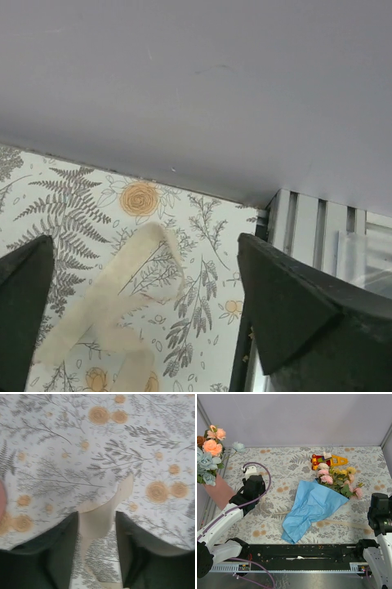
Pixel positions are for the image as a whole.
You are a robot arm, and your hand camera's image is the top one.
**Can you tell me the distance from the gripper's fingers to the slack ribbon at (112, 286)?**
19.4 centimeters away.

